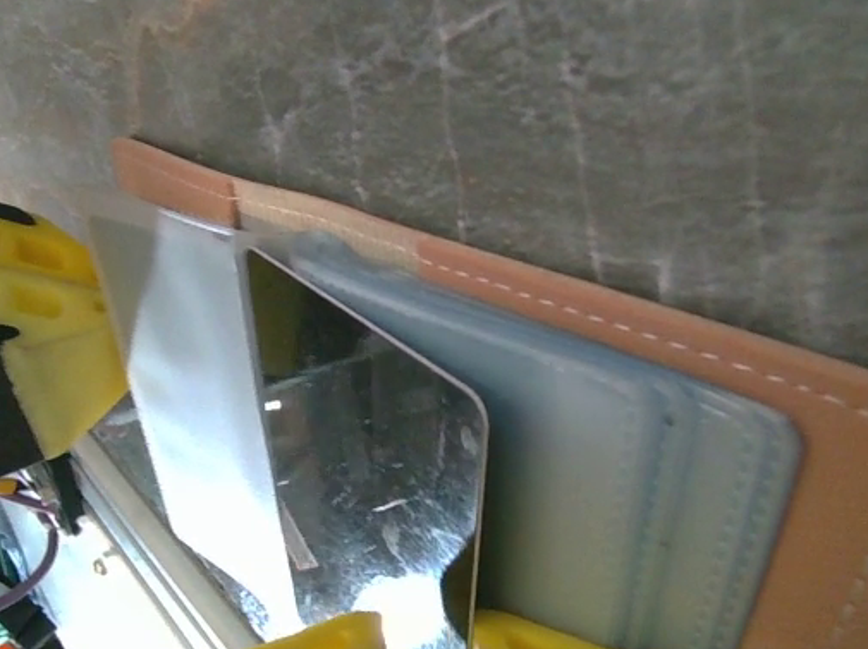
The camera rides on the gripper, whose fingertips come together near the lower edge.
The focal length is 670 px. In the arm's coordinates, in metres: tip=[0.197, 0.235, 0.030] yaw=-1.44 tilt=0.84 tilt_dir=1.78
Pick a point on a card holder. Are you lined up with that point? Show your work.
Card holder: at (839, 500)
Going straight down, the gripper lands at: (450, 628)
Offset right in the image ≈ 0.037 m
Offset up in the image ≈ 0.038 m
Image right, in the arm's axes = (cos(yaw), sin(yaw)) = (cos(-1.44), sin(-1.44)) = (0.130, -0.991)
Image up, in the arm's axes = (-sin(yaw), cos(yaw)) = (0.991, 0.130)
Move = offset right * image right + offset up * image up = 0.037 * (0.130, -0.991) + 0.038 * (0.991, 0.130) = (0.042, -0.032) m
Goal = tip + move = (0.197, 0.235) + (0.042, -0.032) = (0.239, 0.203) m
Length of the move = sqrt(0.042^2 + (-0.032)^2) = 0.053 m
Lined up (within 0.02 m)? 0.053 >= 0.02, so no
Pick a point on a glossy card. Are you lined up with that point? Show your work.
Glossy card: at (366, 483)
Going straight down, the gripper lands at: (450, 628)
Offset right in the image ≈ -0.019 m
Offset up in the image ≈ 0.014 m
Image right, in the arm's axes = (cos(yaw), sin(yaw)) = (cos(-1.44), sin(-1.44)) = (0.130, -0.991)
Image up, in the arm's axes = (-sin(yaw), cos(yaw)) = (0.991, 0.130)
Move = offset right * image right + offset up * image up = -0.019 * (0.130, -0.991) + 0.014 * (0.991, 0.130) = (0.011, 0.021) m
Goal = tip + move = (0.197, 0.235) + (0.011, 0.021) = (0.208, 0.256) m
Length of the move = sqrt(0.011^2 + 0.021^2) = 0.024 m
Lined up (within 0.02 m)? 0.024 >= 0.02, so no
